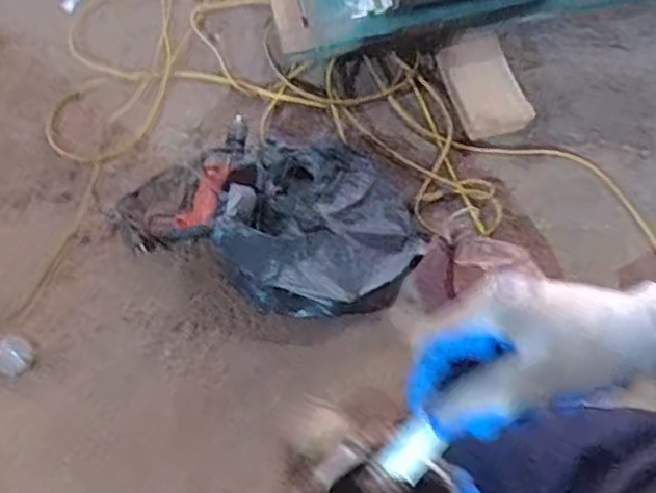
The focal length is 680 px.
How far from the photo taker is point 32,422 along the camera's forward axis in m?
1.31

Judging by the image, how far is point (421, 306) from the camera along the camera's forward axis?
55.34 inches

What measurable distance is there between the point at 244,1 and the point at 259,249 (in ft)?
2.41

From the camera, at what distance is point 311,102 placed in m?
1.57

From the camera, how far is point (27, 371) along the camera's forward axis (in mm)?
1341

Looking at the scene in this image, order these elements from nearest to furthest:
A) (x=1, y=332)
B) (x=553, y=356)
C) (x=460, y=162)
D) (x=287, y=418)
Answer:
(x=553, y=356)
(x=287, y=418)
(x=1, y=332)
(x=460, y=162)

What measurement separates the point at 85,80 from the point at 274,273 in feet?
2.29

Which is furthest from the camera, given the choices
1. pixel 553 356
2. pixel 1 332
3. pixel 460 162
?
pixel 460 162

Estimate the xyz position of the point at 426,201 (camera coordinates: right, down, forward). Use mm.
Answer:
(216, -99, 1499)

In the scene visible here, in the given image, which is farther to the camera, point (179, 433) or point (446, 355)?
point (179, 433)

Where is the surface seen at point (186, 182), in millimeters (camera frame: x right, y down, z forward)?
(-306, -138, 1471)

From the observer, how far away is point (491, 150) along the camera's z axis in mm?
1549

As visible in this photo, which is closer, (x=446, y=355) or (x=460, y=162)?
(x=446, y=355)

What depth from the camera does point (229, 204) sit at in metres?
1.29

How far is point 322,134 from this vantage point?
1.52 metres

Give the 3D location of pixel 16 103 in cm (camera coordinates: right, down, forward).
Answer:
(-72.6, -33.2, 157.2)

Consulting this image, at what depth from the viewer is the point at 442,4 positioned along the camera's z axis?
4.855 feet

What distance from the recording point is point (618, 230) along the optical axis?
148.3cm

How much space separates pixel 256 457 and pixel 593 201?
899 mm

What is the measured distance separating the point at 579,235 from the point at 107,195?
3.378 ft

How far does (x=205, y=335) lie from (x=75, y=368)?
262 mm

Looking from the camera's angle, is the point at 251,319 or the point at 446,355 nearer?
the point at 446,355

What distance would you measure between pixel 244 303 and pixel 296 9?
699mm
